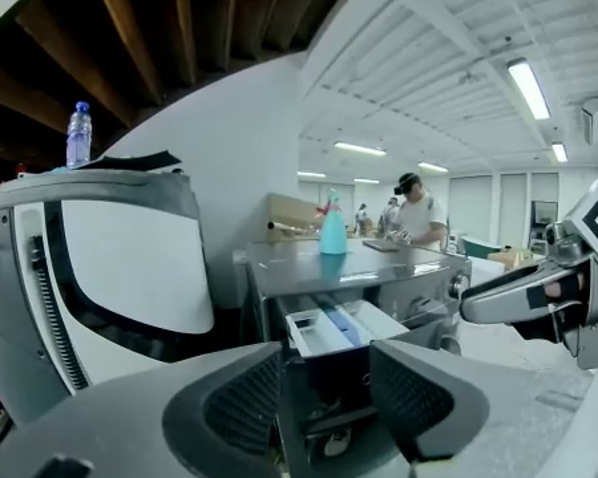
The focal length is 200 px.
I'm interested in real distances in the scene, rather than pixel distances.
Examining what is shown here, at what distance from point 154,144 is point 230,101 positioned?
0.67 m

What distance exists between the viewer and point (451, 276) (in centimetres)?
40.8

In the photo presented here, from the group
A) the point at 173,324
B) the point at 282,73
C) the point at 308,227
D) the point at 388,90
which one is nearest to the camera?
the point at 173,324

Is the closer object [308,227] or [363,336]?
[363,336]

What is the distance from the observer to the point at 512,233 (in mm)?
3420

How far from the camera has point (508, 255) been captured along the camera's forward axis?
9.133ft

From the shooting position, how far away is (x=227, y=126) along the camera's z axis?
57.41 inches

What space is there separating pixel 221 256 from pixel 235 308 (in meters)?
0.48

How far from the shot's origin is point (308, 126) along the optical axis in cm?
339.6

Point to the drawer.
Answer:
(336, 328)

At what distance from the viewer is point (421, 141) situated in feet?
10.78

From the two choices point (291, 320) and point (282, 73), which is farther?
point (282, 73)

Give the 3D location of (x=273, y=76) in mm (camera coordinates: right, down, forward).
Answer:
(-270, -1426, 1492)

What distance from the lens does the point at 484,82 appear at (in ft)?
4.34

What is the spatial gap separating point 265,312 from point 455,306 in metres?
0.48

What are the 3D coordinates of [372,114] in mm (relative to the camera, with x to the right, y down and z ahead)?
(1099, -1959, 2689)

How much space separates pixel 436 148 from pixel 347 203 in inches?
108.83

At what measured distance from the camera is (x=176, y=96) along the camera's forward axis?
1.24 meters
